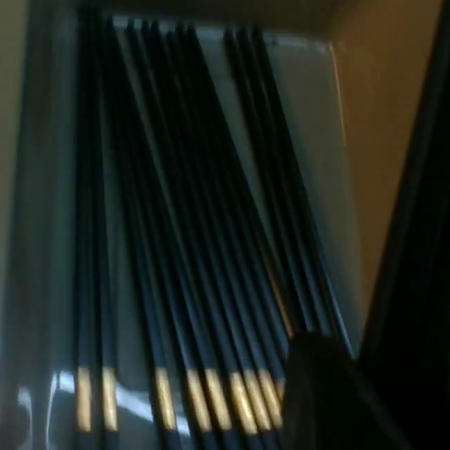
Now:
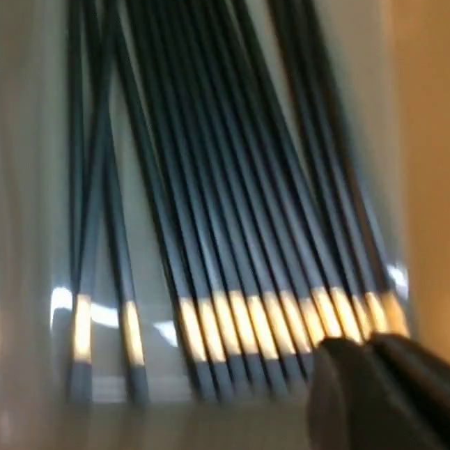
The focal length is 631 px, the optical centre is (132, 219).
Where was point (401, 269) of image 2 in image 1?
[361, 343]
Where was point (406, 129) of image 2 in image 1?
[363, 220]
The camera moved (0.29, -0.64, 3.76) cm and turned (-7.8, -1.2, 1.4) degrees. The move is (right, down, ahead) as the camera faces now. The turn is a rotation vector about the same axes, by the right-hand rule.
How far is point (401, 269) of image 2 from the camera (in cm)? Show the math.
Same point in image 1: (361, 343)
Lens distortion: small
With the camera's turn undone = (361, 343) rotated by (7.8, 1.2, -1.4) degrees = (374, 250)
Parallax in x = 374 - 401 = -27 px
Pixels from centre = 374 - 132 = 242 px
Depth = (focal length · move right - pixels from centre · move ahead) / parallax = (631 · 0.29 - 242 · 3.76) / (-27) = (182.99 - 909.92) / (-27) = -726.93 / (-27) = 26.9 cm
